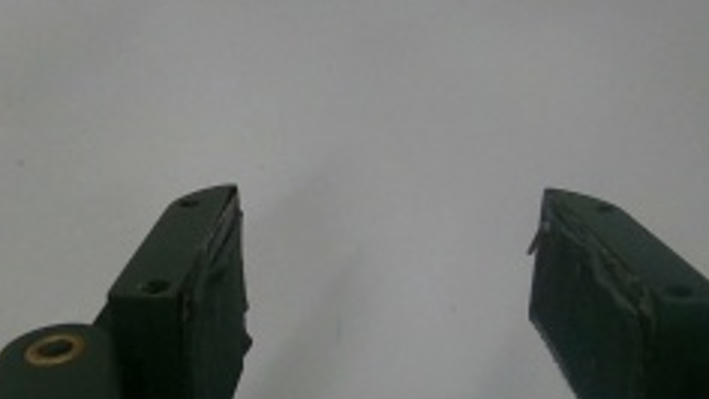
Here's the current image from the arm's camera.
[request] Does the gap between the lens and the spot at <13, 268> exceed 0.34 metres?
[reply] no
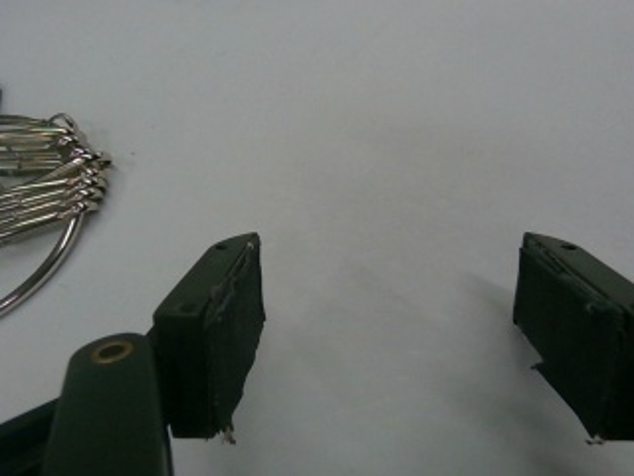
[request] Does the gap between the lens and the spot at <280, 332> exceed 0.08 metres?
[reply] yes
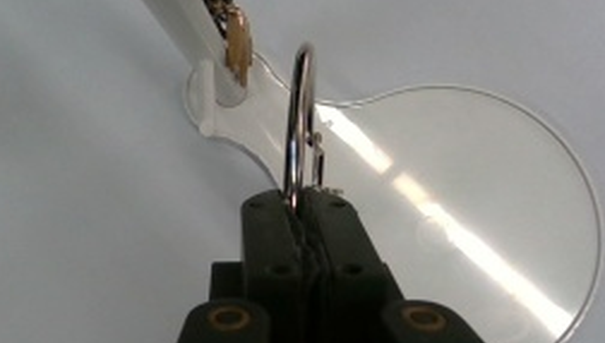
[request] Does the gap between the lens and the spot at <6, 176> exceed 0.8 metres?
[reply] no
